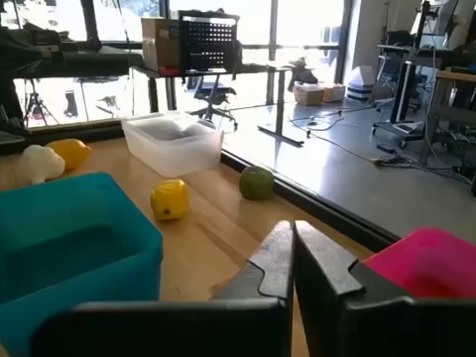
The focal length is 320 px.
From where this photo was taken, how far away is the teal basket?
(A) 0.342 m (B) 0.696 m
A
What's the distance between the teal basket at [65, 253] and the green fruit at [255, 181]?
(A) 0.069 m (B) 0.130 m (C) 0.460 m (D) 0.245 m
D
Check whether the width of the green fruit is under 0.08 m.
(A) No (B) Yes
B
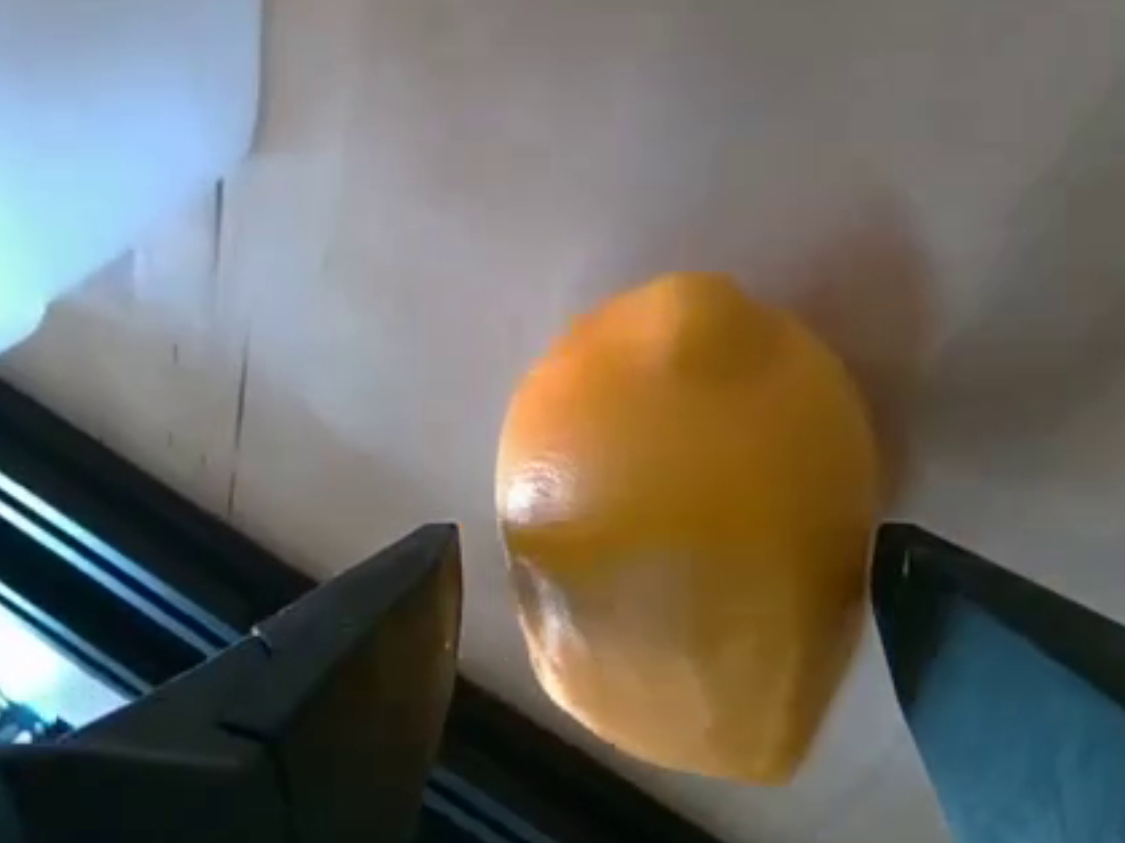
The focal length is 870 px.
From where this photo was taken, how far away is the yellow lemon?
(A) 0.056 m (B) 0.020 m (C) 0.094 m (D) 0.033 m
C
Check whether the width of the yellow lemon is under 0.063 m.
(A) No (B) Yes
B
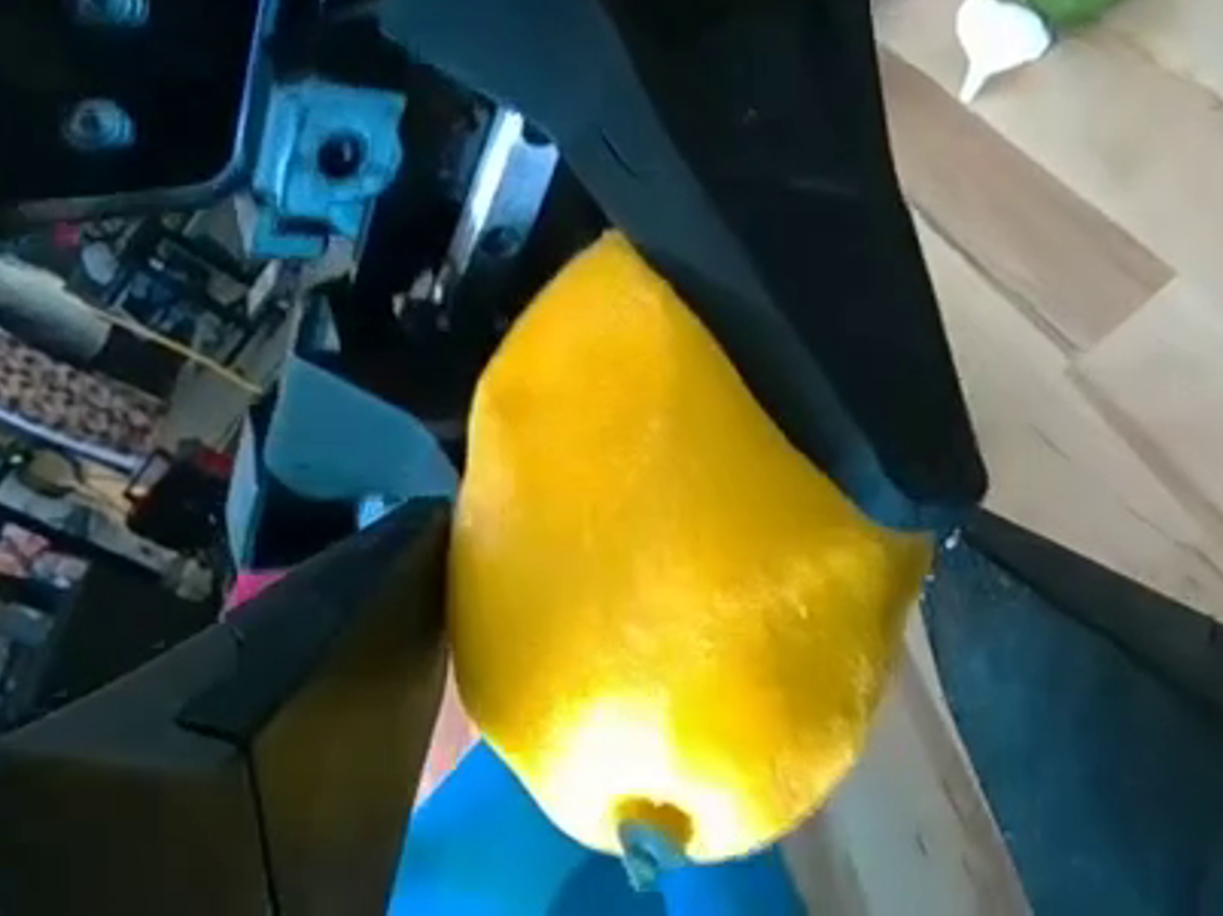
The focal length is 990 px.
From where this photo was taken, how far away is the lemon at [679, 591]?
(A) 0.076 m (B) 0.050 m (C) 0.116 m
A
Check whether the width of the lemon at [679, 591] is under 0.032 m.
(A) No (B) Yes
A
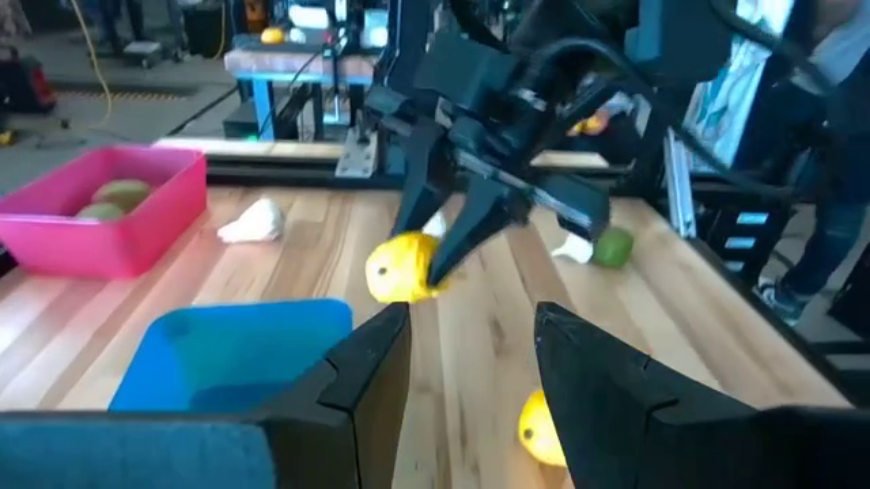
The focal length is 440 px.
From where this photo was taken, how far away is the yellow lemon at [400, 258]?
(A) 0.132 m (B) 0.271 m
B
